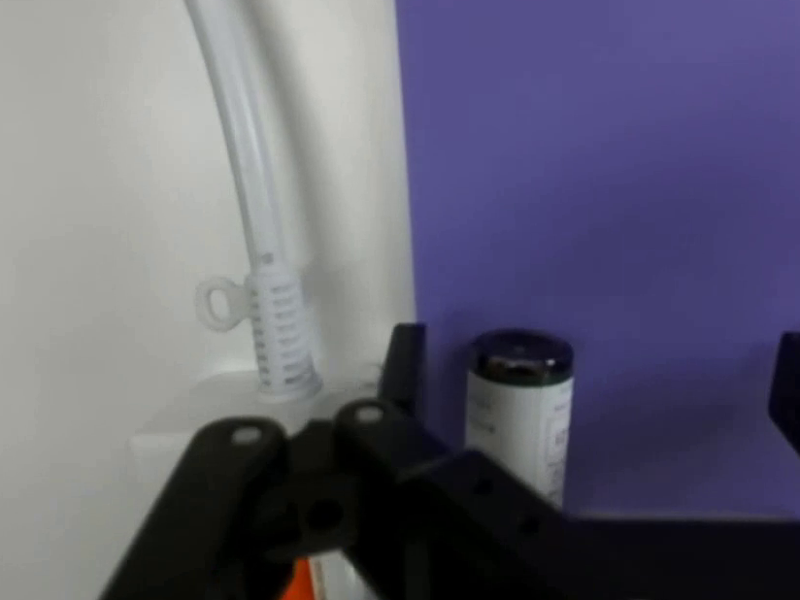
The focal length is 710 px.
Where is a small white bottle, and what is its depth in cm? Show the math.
Position in the image: (518, 397)
Opposite edges: (466, 414), (570, 420)
Apparent size = sqrt((570 - 466)^2 + (420 - 414)^2) = 104 px
Physical size: about 2.3 cm
Depth = focal length * physical size / apparent size = 710 * 2.3 / 104 = 15.7 cm
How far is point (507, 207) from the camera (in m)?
0.17
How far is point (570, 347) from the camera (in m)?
0.16
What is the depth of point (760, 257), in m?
0.16
